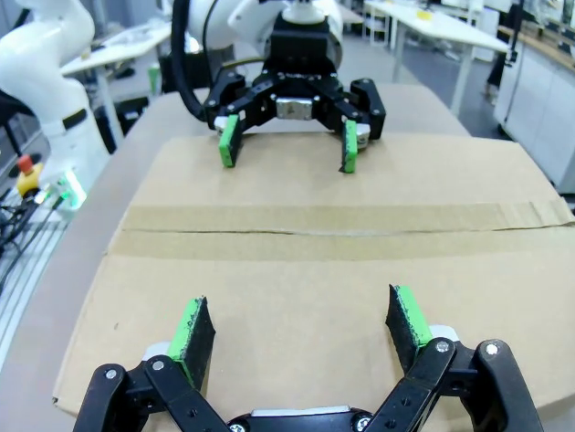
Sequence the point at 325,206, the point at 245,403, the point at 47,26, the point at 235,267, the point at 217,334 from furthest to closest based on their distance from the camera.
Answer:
the point at 47,26
the point at 325,206
the point at 235,267
the point at 217,334
the point at 245,403

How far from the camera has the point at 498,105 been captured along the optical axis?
2255 mm

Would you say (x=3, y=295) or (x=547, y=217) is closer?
(x=547, y=217)

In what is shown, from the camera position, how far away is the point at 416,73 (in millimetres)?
3218

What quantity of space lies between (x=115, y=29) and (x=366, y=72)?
10.373ft

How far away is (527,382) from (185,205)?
0.720 feet

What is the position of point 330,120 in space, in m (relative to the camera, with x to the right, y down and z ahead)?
(0.037, -0.081, 0.272)

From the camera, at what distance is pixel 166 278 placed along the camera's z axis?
0.167 m

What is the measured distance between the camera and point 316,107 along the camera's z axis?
0.270m

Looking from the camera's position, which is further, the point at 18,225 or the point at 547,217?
the point at 18,225

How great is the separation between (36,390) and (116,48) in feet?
5.736

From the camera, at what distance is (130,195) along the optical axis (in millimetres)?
400

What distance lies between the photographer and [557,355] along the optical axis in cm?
11.4

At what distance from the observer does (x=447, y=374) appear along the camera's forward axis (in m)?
0.086

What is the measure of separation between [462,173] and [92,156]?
625 mm

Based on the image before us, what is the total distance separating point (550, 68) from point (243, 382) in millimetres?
2408

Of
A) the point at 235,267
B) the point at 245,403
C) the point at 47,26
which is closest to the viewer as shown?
the point at 245,403

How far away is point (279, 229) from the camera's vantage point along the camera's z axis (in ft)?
0.632

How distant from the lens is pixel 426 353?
88 millimetres

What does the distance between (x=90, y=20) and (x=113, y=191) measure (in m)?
0.395

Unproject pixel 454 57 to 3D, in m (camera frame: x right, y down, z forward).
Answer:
(2.280, -2.191, 3.803)

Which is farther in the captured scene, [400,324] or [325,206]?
[325,206]

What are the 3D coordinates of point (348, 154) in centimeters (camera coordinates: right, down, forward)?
(4.3, -4.4, 23.2)
